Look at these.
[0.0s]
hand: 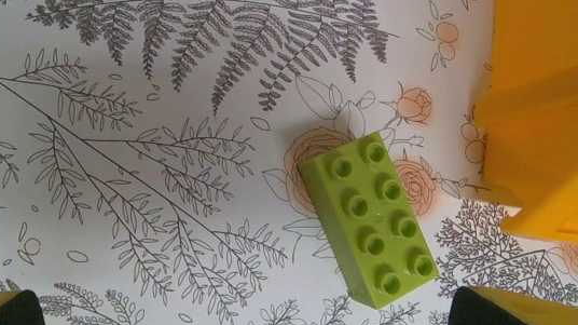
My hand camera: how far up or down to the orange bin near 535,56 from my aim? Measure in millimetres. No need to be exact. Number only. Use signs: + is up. +30
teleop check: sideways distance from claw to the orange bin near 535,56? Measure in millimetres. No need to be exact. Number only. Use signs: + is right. +131
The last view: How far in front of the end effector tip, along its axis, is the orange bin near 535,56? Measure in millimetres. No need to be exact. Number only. 118
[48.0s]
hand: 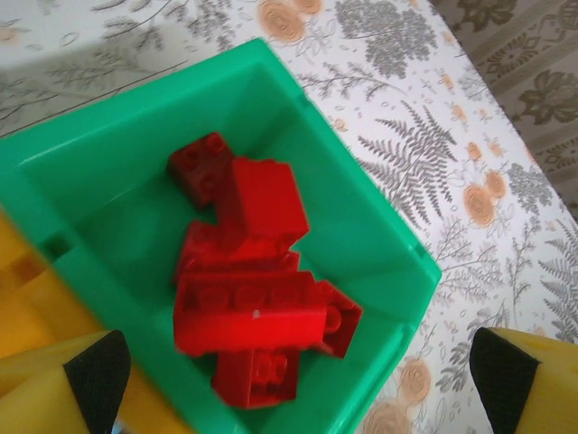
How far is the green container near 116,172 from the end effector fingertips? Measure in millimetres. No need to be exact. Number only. 113
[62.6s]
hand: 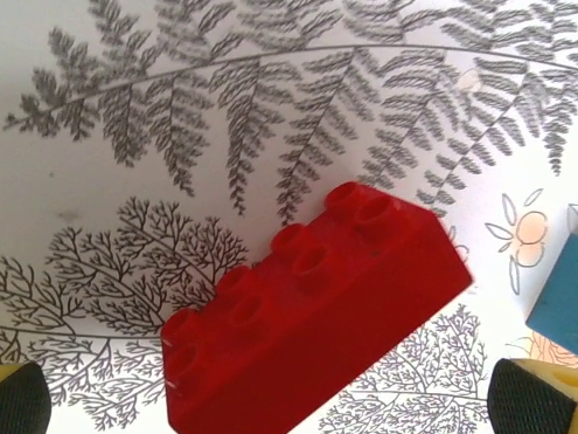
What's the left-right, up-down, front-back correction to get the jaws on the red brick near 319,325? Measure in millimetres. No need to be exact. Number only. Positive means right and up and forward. (+10, +13, +2)
